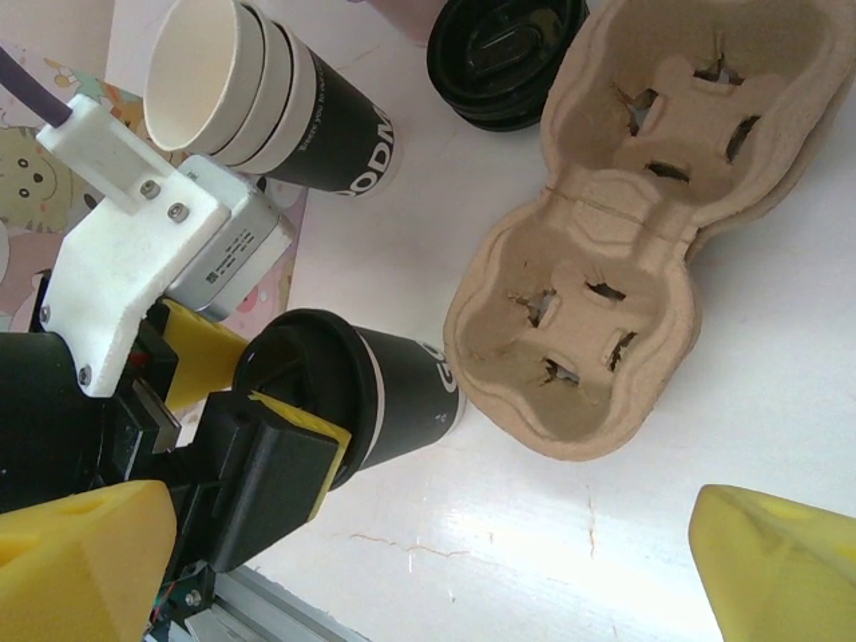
If the robot picked up the round black lid seen at (310, 363), would it need to carry it left or right to reach the cardboard cup carrier seen at (629, 228)?
[A] left
[B] right
Answer:
B
The loose black lid seen at (502, 60) moves left: farther from gripper?
[A] Yes
[B] No
Answer:
B
